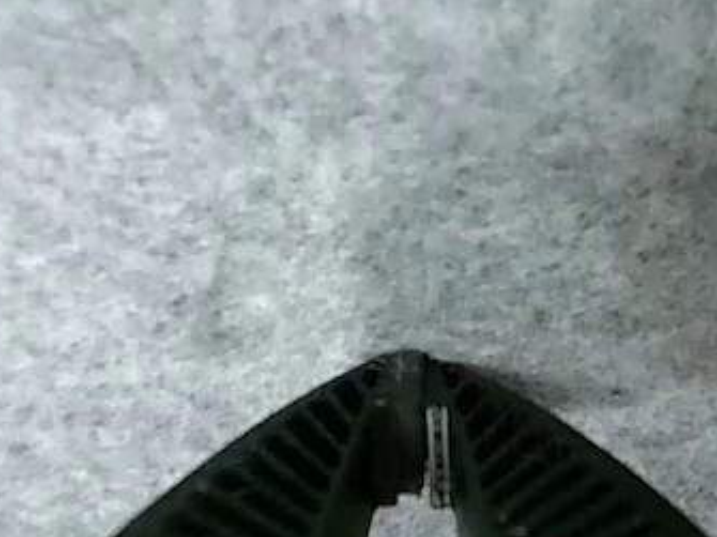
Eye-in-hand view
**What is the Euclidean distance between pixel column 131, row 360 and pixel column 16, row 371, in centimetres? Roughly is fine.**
2 centimeters

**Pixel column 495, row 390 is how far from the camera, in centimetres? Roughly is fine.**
12 centimeters

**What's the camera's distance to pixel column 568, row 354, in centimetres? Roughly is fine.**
14 centimeters

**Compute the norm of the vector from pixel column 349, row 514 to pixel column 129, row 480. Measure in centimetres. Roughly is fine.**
6 centimeters

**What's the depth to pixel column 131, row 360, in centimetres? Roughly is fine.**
15 centimeters

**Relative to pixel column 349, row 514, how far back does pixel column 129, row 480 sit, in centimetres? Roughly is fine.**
5 centimeters

